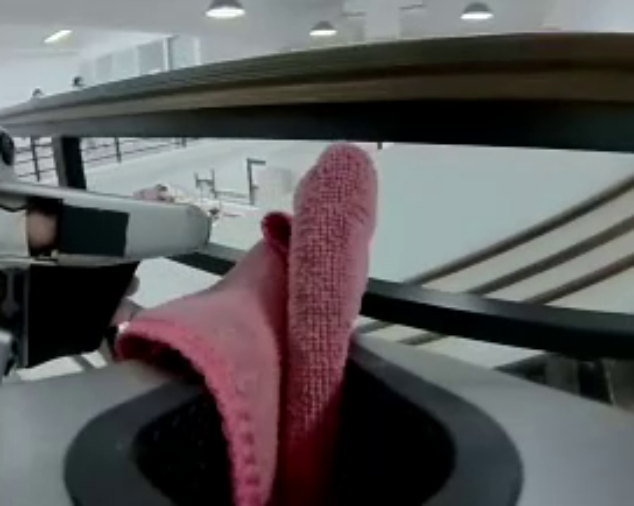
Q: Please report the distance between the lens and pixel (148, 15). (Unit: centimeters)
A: 425.5
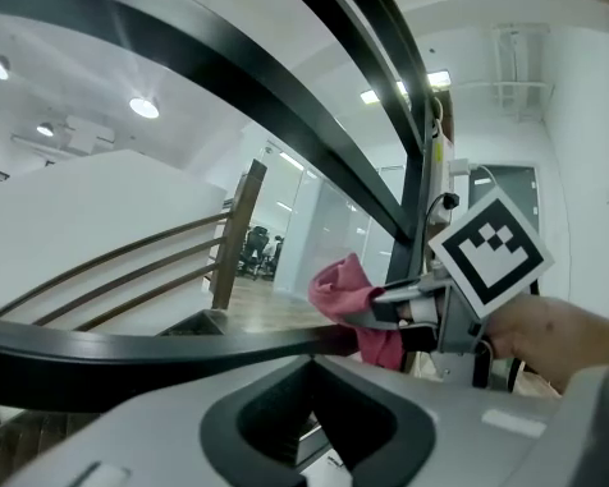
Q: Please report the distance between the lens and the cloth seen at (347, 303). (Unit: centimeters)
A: 17.7
